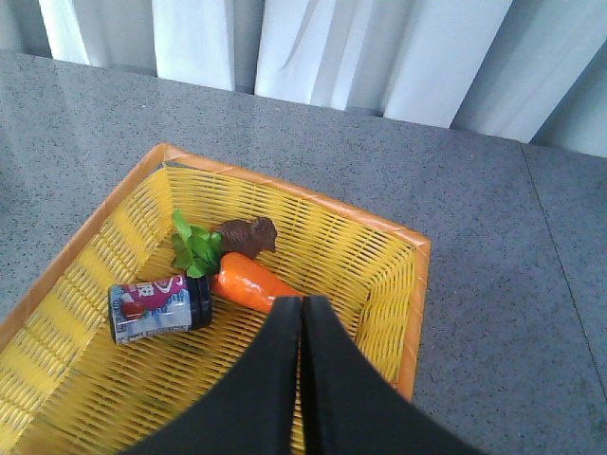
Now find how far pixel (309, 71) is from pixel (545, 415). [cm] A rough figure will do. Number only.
46
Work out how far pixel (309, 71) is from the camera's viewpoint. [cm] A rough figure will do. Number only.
61
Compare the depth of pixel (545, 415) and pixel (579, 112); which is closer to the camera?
pixel (545, 415)
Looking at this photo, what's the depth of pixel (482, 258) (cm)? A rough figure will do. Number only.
53
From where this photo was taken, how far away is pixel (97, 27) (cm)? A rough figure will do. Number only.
59
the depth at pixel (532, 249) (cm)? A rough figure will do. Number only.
55
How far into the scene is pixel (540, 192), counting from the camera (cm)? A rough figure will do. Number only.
62
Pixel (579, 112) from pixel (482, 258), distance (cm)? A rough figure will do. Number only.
30
